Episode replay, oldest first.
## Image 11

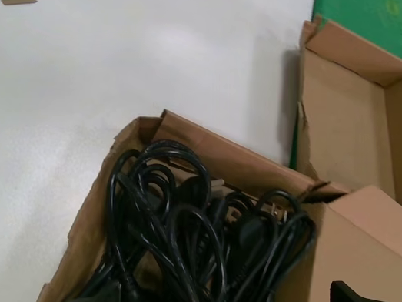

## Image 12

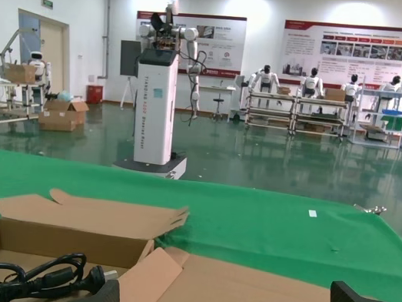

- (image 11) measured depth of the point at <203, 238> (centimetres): 26
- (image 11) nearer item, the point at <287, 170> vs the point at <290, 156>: point at <287, 170>
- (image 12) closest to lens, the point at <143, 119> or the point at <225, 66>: point at <143, 119>
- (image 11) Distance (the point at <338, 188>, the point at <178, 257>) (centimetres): 19
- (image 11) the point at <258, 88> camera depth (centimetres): 41
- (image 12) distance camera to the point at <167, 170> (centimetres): 257
